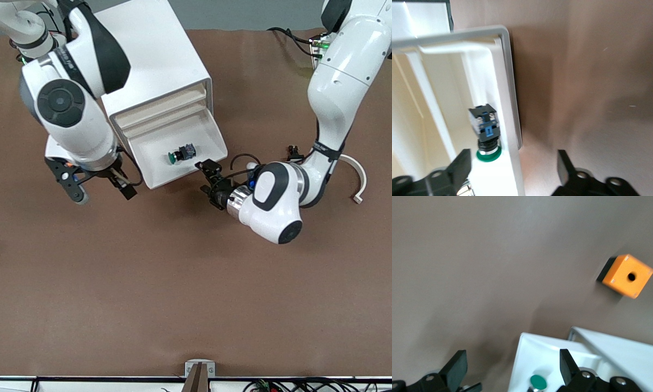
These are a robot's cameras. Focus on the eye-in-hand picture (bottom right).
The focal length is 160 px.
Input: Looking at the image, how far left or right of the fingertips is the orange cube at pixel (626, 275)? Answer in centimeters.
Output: 24.8 centimeters right
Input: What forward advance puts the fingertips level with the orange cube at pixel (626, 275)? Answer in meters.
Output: 0.201 meters
